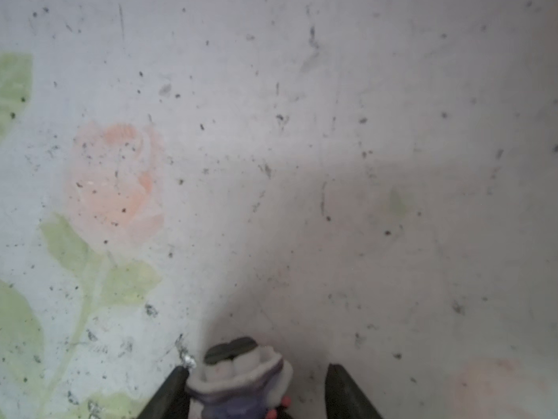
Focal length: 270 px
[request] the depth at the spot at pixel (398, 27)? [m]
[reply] around 0.092 m
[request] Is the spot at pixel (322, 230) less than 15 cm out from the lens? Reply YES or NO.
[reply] YES
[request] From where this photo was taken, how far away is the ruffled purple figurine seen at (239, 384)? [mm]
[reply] around 77 mm
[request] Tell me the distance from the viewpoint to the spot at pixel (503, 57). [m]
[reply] around 0.091 m
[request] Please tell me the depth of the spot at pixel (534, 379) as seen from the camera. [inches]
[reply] around 3.7 in
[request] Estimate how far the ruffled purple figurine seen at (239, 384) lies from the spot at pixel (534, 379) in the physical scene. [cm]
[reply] around 10.0 cm
